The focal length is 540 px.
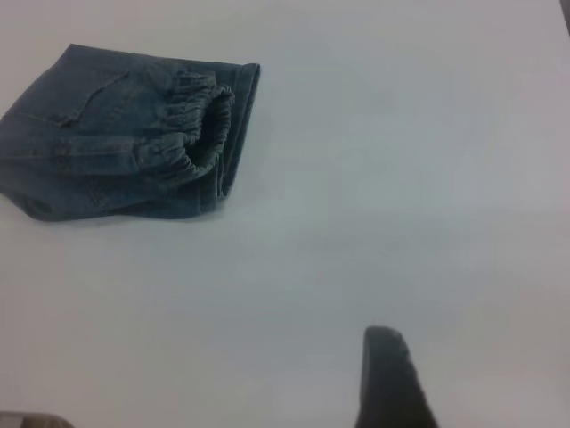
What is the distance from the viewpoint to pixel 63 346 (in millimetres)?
458

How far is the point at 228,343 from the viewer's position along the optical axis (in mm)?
440

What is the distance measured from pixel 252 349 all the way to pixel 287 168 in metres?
0.183

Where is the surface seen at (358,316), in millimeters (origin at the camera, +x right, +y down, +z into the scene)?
(63, 79, 437)

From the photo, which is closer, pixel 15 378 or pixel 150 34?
pixel 15 378

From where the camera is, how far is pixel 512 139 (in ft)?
1.648

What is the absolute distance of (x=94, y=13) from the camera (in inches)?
28.12

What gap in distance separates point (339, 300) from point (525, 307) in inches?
5.59

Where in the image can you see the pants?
(108, 144)

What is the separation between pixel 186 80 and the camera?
0.552 m

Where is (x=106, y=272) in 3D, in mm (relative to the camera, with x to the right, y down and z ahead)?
(-157, 48, 492)

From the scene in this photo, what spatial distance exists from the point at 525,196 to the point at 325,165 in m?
0.178

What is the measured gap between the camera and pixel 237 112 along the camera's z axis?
568mm

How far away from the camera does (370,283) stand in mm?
450

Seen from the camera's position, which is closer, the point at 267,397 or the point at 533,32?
the point at 267,397

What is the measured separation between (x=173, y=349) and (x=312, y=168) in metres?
0.211

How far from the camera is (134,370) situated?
437mm
